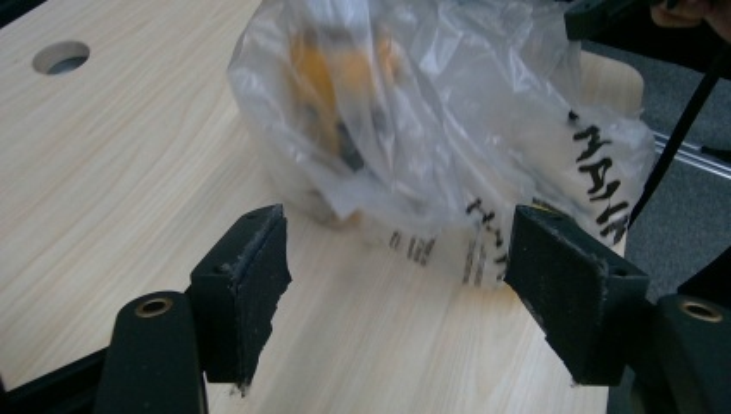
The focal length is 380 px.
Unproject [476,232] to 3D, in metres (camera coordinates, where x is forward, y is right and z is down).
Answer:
(0.209, 0.062, 0.014)

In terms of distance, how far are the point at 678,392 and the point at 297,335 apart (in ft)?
0.672

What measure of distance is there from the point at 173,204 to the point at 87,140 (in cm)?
10.4

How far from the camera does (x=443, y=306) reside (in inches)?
9.60

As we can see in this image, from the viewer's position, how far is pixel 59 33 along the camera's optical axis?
1.210 feet

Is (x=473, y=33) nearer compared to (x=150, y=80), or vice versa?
(x=473, y=33)

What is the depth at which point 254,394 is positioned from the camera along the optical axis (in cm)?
21.4

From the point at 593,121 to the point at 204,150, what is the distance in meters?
0.278

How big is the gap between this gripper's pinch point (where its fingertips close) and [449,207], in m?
0.096

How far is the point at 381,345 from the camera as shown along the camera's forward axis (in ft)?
0.756

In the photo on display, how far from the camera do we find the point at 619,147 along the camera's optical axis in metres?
0.235

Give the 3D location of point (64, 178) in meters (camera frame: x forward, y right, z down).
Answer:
(0.284, -0.230, -0.022)

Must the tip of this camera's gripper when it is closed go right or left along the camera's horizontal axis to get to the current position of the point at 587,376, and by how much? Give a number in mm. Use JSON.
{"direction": "right", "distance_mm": 34}

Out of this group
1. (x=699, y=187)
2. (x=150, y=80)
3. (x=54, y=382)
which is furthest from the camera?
(x=699, y=187)

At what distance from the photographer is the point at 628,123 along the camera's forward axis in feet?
0.795

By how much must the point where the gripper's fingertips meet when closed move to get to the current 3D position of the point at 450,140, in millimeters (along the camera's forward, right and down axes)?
(86, 36, -43)

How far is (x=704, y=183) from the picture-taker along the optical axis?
1.111m

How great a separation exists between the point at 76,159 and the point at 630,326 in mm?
361

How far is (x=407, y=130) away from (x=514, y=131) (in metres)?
0.076

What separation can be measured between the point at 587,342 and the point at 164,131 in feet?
1.081

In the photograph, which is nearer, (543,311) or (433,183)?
(543,311)

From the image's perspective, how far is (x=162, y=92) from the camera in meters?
0.333

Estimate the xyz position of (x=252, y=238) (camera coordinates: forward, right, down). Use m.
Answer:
(0.082, -0.025, 0.007)

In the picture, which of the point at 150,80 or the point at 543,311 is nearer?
the point at 543,311

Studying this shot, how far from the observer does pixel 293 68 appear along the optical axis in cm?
17.9

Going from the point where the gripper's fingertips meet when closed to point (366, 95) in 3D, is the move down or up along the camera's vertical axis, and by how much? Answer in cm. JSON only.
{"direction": "up", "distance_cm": 5.9}

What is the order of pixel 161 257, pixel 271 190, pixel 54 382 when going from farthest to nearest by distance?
1. pixel 271 190
2. pixel 161 257
3. pixel 54 382
